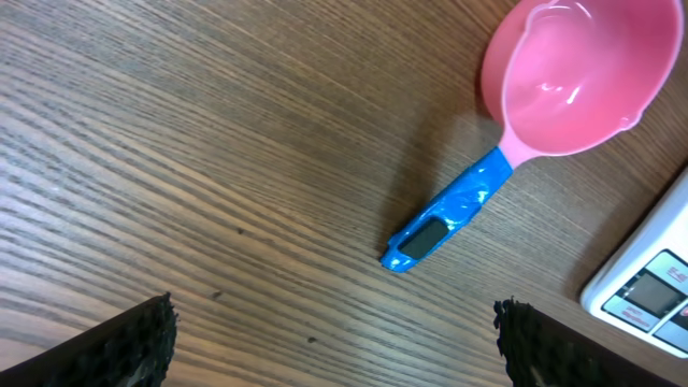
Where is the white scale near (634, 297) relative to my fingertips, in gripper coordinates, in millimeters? You'd move 197 mm right, 93 mm down and 109 mm forward.
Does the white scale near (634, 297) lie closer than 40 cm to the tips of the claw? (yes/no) Yes
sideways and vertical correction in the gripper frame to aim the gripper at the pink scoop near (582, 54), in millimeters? To center the pink scoop near (582, 54) on the tool axis, the gripper moves 114 mm right and 60 mm up.
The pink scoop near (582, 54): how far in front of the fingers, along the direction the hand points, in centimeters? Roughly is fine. 11 cm from the fingertips.
